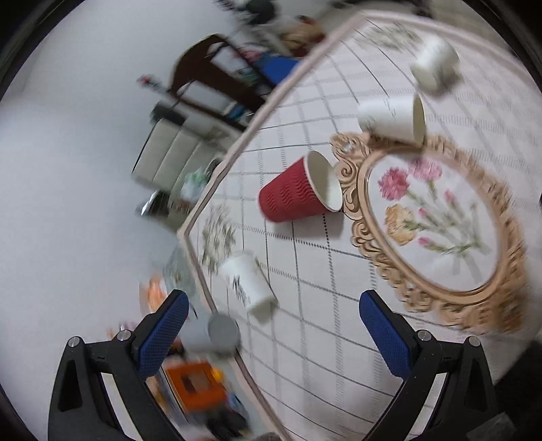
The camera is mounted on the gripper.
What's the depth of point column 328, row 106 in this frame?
It's about 34.7 cm away.
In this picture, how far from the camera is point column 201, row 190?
111.4 cm, roughly.
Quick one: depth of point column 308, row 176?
I'd say 24.8 cm.
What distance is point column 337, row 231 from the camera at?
Its depth is about 29.7 cm.
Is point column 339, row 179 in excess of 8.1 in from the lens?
yes
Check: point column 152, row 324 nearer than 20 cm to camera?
yes
